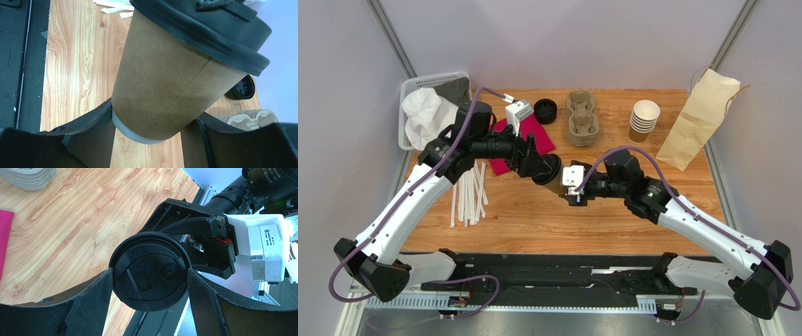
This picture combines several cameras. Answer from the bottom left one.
[request] The gripper tips — how far from the lid at (150,271)? (Unit: cm) Digits only.
[reply] 0.3
